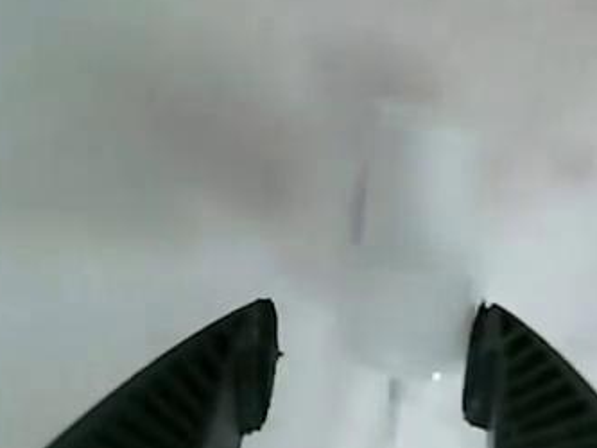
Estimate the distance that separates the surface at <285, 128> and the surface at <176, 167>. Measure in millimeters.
Around 19 millimeters, point to point.
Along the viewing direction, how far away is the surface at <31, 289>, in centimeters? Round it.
Approximately 14 centimeters.
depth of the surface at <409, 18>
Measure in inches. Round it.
5 inches from the camera.
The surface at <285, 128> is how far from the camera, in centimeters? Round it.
Somewhere near 13 centimeters.
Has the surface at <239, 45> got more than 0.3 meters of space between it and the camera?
No
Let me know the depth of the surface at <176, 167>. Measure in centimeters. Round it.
Roughly 14 centimeters.
